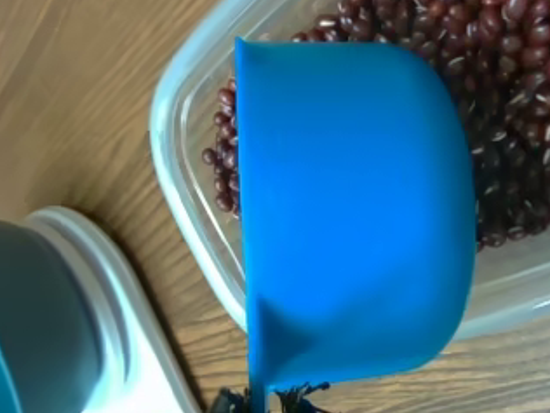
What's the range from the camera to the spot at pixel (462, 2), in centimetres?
15.7 centimetres
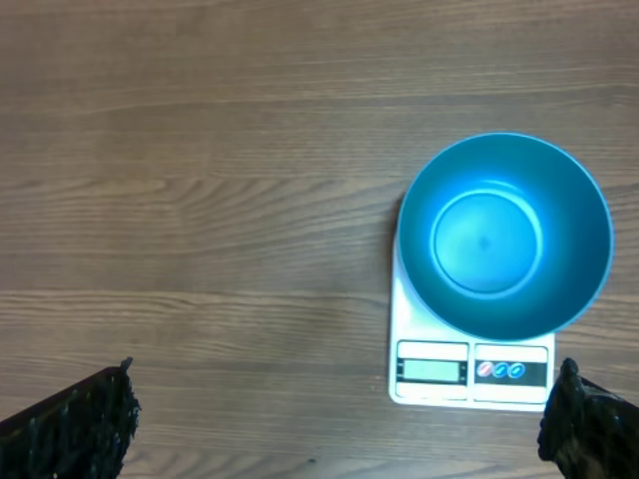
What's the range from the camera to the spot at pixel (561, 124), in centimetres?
43.7 centimetres
